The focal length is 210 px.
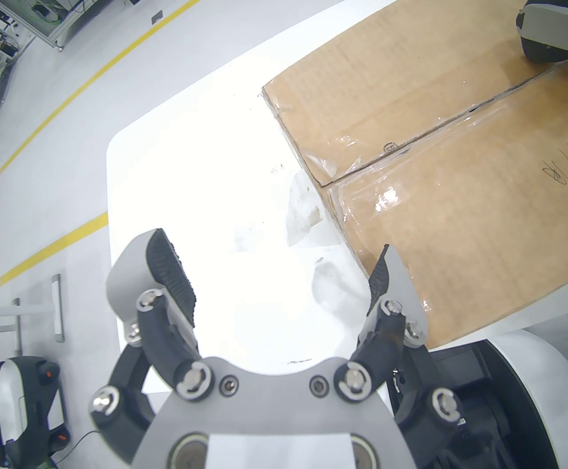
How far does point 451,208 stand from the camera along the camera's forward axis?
13.1 centimetres

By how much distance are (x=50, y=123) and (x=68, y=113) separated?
1.044 ft

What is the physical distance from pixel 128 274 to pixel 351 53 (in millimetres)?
229

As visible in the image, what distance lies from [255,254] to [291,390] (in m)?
0.29

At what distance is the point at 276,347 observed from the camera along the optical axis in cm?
31.4

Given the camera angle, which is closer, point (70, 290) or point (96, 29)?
point (70, 290)

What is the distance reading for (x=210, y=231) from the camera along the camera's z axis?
1.248ft

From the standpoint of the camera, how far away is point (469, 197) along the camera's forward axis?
0.13m

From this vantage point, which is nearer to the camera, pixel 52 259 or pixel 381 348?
pixel 381 348

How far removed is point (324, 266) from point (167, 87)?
1.69m

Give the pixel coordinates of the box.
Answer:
[443,177]

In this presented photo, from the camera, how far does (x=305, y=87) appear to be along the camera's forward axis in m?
0.18

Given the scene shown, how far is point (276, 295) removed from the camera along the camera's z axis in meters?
0.33

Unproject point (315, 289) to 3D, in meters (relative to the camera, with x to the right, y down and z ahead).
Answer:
(0.056, 0.077, 0.308)

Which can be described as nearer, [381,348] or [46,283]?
[381,348]

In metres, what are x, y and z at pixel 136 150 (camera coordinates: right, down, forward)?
(-0.328, -0.201, 0.480)

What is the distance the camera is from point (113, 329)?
3.941 feet

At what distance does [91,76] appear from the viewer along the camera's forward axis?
1719mm
